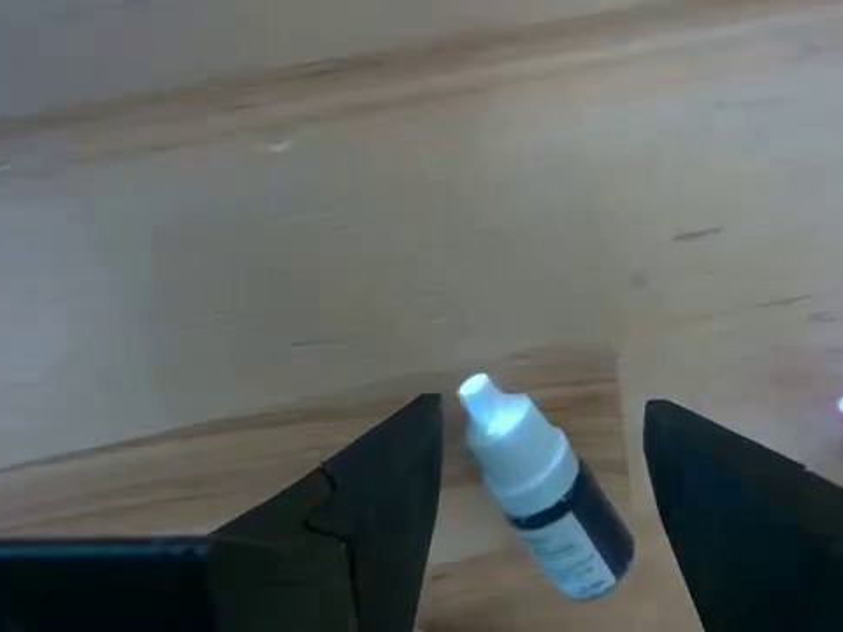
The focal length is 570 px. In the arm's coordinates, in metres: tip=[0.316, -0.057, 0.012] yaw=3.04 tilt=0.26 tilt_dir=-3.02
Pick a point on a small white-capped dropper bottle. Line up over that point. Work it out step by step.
Small white-capped dropper bottle: at (540, 497)
Spot straight below the gripper: (545, 419)
Offset right in the picture ≈ -0.005 m
Offset up in the picture ≈ -0.010 m
Picture right, in the arm's axes = (cos(yaw), sin(yaw)) = (cos(3.04), sin(3.04)) = (-0.995, 0.101)
Picture up, in the arm's axes = (-sin(yaw), cos(yaw)) = (-0.101, -0.995)
Move = offset right × picture right + offset up × picture up = -0.005 × (-0.995, 0.101) + (-0.010) × (-0.101, -0.995) = (0.006, 0.009) m
Target = tip + move = (0.316, -0.057) + (0.006, 0.009) = (0.322, -0.048) m
Length of the move = √(0.006² + 0.009²) = 0.011 m
Lined up to begin with (within 0.02 m)? 0.011 < 0.02, so yes
